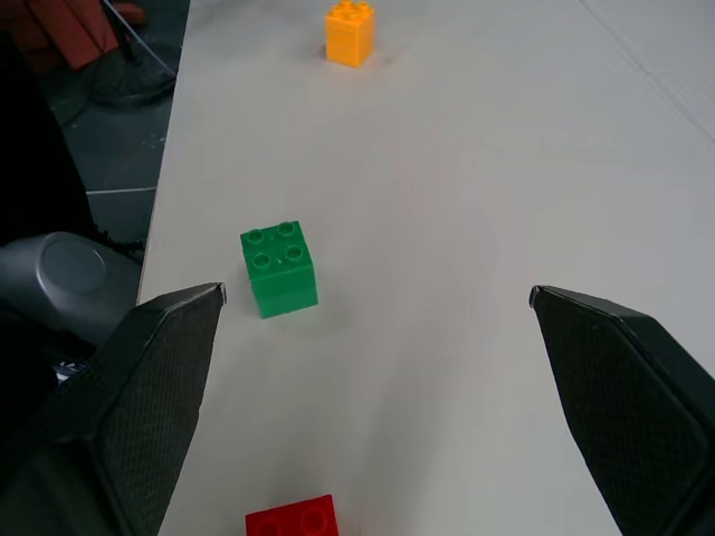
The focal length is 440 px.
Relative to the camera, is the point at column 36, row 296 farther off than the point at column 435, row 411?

yes

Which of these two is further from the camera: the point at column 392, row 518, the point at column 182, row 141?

the point at column 182, row 141

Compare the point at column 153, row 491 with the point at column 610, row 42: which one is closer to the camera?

the point at column 153, row 491

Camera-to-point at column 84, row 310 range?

384 millimetres

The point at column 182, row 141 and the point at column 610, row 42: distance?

372 millimetres

